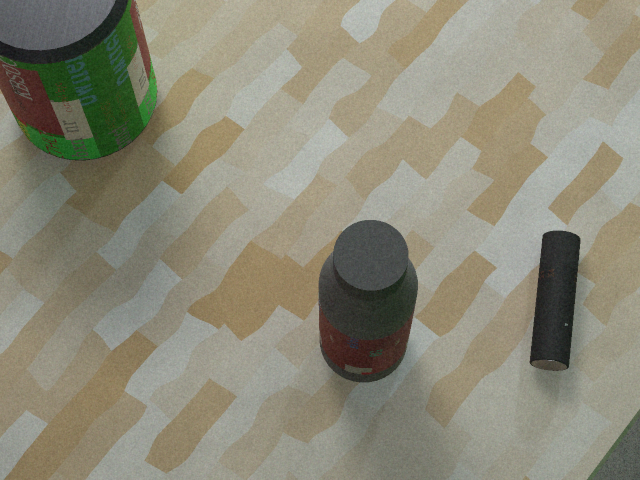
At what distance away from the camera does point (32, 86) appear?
1.967 feet

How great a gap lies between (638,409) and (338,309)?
16.8 centimetres

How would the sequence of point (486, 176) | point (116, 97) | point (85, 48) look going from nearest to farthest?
point (85, 48), point (116, 97), point (486, 176)

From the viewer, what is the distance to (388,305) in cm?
54.8

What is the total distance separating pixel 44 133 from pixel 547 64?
258 millimetres

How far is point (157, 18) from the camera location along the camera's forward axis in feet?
2.32

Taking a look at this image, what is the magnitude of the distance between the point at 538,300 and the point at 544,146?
8.8 centimetres

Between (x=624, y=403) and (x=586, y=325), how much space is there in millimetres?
41

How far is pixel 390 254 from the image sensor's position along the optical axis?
53.3 cm

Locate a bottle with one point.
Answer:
(366, 302)

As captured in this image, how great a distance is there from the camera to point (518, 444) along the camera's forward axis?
24.59 inches

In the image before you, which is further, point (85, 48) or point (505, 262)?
point (505, 262)

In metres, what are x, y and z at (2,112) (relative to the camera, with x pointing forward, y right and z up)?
(0.687, -0.162, 0.065)

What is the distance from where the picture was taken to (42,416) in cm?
63.1

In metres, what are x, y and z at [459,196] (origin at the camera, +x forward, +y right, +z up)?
(0.669, 0.070, 0.022)

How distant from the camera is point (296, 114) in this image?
68.6 cm

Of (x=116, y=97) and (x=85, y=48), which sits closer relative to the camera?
(x=85, y=48)

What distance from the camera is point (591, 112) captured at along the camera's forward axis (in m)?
0.69
